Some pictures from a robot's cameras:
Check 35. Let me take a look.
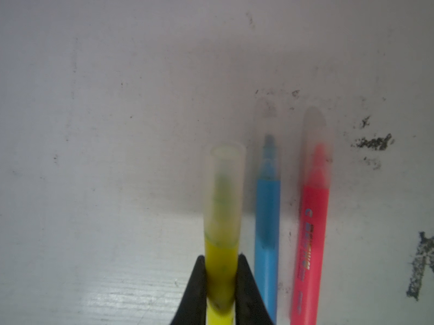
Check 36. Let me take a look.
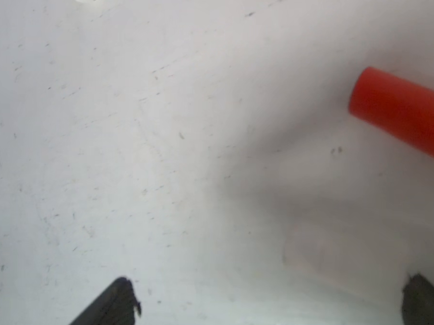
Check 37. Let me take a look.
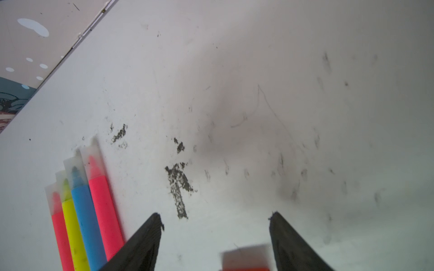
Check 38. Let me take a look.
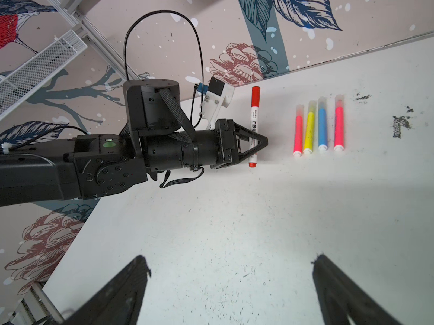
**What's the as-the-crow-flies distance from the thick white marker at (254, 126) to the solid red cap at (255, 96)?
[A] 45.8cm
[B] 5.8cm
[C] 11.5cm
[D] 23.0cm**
B

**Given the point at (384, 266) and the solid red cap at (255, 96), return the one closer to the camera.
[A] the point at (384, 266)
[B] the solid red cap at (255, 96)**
A

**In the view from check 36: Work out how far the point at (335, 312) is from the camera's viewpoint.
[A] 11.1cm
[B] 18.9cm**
A

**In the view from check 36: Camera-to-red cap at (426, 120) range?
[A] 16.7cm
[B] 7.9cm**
B

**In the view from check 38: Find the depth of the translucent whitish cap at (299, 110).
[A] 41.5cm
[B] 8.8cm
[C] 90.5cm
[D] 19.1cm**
A

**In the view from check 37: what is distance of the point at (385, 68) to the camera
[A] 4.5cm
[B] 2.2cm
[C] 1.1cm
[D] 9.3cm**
D

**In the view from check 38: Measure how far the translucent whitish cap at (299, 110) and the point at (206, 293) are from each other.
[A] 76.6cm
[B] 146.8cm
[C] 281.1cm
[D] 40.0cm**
D

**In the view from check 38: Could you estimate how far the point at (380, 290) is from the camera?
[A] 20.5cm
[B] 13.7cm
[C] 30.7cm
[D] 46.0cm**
A

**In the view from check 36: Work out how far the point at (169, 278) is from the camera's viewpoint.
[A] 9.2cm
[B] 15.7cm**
B

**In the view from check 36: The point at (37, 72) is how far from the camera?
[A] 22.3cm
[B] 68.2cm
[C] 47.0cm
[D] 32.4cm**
A

